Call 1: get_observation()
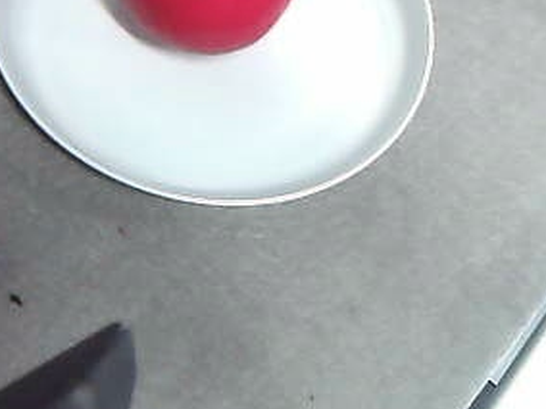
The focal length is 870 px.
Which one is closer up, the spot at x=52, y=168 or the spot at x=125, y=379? Should be the spot at x=125, y=379.
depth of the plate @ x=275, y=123 Estimated at 38.0 cm.
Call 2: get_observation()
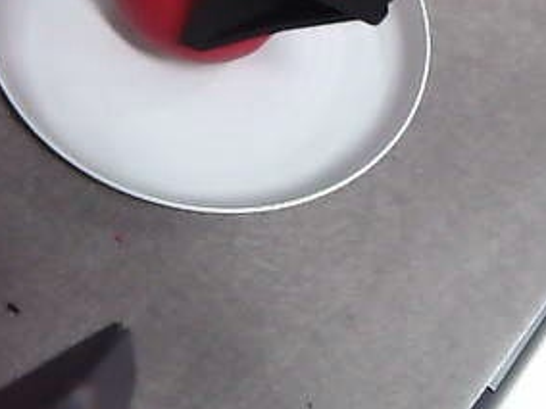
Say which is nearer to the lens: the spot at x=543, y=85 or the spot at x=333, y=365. Going with the spot at x=333, y=365.
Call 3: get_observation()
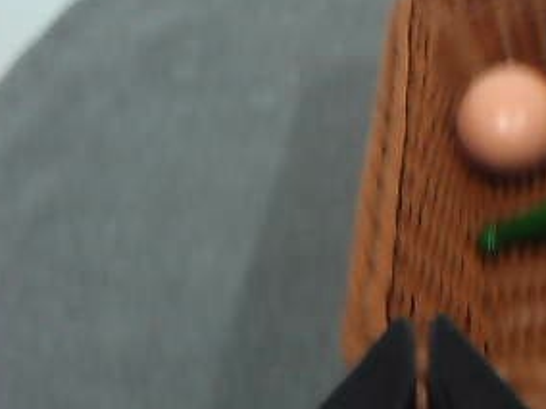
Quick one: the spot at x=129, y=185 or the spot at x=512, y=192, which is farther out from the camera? It's the spot at x=129, y=185.
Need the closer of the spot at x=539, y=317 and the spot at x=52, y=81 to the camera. The spot at x=539, y=317 is in front.
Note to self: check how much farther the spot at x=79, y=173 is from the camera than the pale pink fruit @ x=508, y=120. Something like 14.5 cm.
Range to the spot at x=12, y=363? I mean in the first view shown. I'd estimate 33.2 cm.
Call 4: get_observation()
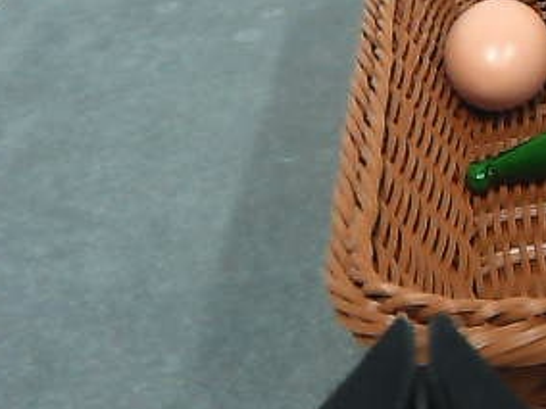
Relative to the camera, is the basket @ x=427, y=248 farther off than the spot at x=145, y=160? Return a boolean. false
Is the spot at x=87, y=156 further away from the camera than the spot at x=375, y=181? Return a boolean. true
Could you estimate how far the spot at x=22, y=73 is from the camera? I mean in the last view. Its depth is about 51.9 cm.
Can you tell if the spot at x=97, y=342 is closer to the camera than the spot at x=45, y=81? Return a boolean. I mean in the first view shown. true
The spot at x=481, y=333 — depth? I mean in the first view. Estimated at 36.3 cm.
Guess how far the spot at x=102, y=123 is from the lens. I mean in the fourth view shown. 44.9 cm from the camera.
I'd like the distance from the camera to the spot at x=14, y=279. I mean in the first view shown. Roughly 34.1 cm.
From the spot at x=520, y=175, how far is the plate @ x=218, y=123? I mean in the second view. It's about 14.1 cm.
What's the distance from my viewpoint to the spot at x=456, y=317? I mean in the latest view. Roughly 20.0 cm from the viewpoint.
